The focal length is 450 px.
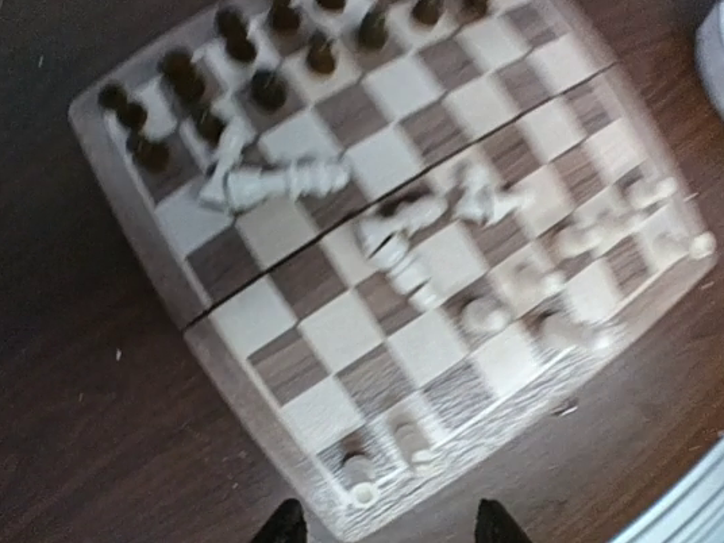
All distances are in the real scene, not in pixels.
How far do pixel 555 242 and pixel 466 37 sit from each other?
0.122 meters

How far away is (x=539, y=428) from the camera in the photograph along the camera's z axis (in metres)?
0.247

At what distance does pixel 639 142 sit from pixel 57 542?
0.456 m

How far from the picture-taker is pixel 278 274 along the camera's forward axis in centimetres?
21.4

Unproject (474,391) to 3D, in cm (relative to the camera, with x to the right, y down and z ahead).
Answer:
(5.7, 6.1, 22.0)

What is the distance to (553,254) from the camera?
22.4cm

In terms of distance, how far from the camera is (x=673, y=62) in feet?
0.854

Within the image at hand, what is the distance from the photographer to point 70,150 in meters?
0.231

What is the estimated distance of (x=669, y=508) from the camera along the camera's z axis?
254mm

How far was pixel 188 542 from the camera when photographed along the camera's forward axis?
23.2 centimetres

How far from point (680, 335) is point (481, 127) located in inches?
7.80

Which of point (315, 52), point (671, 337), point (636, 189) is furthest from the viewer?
point (671, 337)

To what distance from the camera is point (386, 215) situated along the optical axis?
0.217 meters

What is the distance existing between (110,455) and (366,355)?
170 millimetres

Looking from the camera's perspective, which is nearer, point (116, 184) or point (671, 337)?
point (116, 184)

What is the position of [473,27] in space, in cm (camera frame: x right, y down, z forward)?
(6.0, -13.6, 22.3)

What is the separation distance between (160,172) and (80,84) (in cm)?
10.3

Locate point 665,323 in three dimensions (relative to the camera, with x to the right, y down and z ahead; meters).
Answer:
(0.202, 0.034, 0.255)

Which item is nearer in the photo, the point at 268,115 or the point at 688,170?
the point at 268,115

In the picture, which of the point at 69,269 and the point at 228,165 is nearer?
the point at 228,165

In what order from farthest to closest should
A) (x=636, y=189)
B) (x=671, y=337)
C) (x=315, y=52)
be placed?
(x=671, y=337) > (x=636, y=189) > (x=315, y=52)

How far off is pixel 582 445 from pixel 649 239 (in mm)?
134

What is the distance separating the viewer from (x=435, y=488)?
0.717 ft
